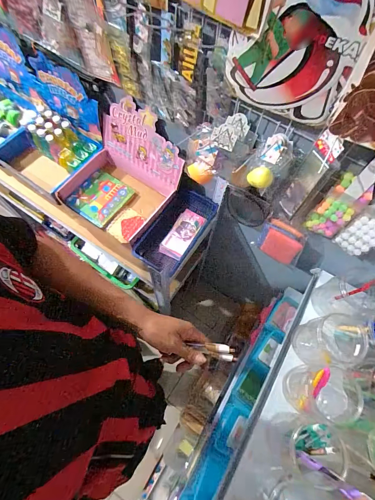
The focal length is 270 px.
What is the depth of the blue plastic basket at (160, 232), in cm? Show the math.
Edge pixels: (207, 196), (148, 267)
True size ≈ 25.9 cm
Size in pixels = √((207 - 148)² + (267 - 196)²) = 92 px
Depth = focal length × true size / size in pixels = 270 × 25.9 / 92 = 76.0 cm
